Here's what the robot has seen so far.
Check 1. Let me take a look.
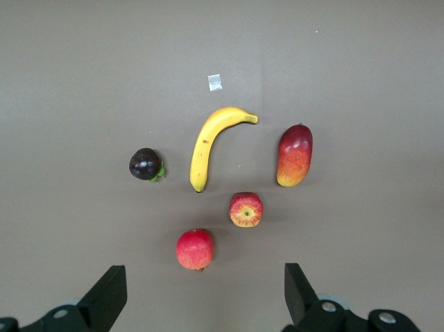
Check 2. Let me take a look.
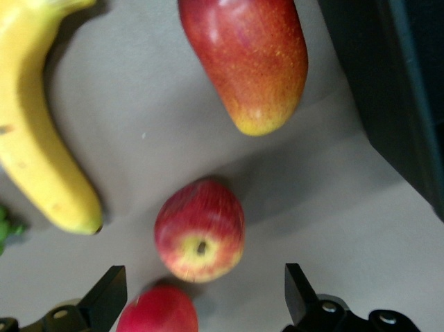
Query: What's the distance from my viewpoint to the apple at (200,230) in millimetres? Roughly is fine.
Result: 182mm
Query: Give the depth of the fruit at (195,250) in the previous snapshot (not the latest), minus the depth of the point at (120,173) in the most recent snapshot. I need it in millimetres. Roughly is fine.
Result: 283mm
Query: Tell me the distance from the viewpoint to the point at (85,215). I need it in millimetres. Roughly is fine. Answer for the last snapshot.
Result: 221mm
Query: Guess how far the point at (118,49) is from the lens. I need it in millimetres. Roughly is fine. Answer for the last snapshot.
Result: 192mm
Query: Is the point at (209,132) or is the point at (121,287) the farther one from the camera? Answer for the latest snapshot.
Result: the point at (209,132)
